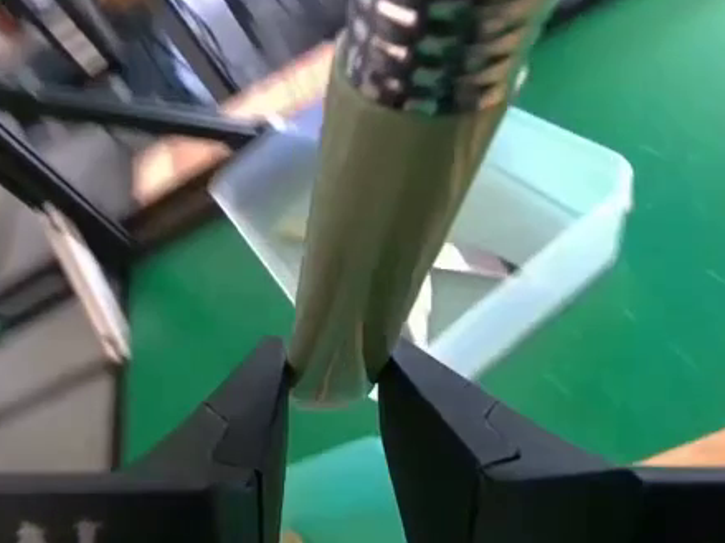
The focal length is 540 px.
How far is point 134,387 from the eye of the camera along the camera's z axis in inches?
17.30

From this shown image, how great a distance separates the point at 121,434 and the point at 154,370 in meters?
0.058

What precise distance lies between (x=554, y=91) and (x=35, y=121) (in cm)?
41.1

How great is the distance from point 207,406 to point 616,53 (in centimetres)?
46.3

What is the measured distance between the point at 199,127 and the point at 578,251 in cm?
30.4

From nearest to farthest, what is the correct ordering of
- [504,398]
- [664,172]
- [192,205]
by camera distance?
[504,398] < [664,172] < [192,205]

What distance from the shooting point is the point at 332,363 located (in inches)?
3.66

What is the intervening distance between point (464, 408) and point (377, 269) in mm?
23

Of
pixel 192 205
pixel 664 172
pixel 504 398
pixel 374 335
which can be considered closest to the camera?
pixel 374 335

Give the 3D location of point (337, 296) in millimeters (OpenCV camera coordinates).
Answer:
(-4, 4, 80)

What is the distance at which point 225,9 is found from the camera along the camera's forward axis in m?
1.593

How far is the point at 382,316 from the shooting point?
0.083 m

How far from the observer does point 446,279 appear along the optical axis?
37.6cm

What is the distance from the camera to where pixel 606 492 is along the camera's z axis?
0.047 m

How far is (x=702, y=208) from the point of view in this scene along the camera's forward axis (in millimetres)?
337

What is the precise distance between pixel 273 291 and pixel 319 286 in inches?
14.29

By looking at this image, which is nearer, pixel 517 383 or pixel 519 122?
pixel 517 383

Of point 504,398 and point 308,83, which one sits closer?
point 504,398

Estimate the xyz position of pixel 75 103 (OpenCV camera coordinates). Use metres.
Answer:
(-0.228, -0.134, 0.401)

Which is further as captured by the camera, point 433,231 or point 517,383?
point 517,383

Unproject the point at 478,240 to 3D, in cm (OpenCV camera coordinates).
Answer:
(7.8, -2.2, 38.5)

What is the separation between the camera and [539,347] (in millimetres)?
325

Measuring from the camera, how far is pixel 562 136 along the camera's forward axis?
13.05 inches
